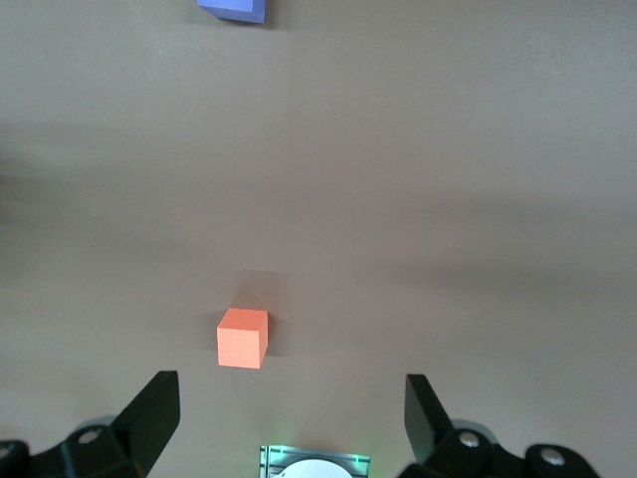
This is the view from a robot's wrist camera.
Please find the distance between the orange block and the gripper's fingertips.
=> 39.5 cm
